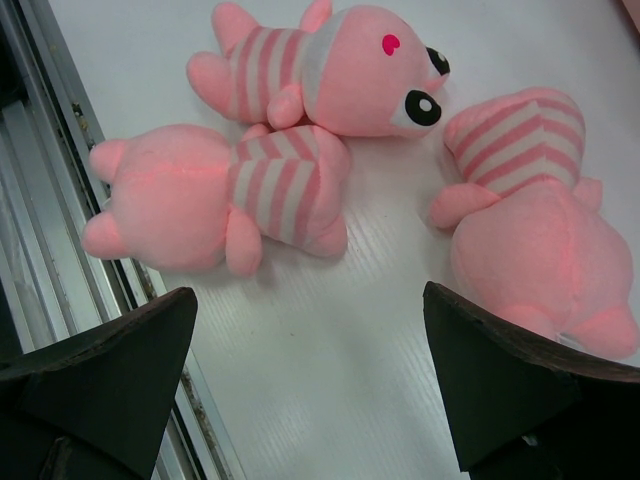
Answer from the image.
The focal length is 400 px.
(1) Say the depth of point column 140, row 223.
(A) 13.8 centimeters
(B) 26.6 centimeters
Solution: (B)
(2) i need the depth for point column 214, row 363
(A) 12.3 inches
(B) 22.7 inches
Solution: (A)
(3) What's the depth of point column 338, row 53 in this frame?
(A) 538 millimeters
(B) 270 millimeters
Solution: (B)
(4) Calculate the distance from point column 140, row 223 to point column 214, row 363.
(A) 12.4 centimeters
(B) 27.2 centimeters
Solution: (A)
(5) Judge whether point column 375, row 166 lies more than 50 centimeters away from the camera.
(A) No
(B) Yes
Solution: (A)
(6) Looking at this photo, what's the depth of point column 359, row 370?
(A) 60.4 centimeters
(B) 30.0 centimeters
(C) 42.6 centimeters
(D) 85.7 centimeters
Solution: (B)
